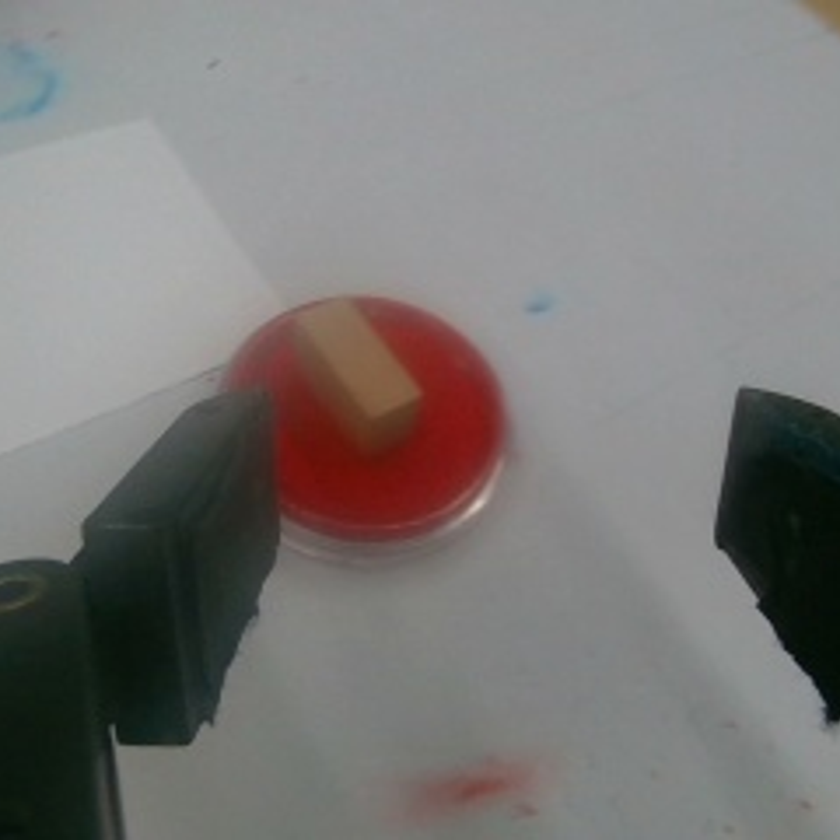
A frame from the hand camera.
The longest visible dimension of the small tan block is 4.1 cm.
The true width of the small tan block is 2.0 cm.
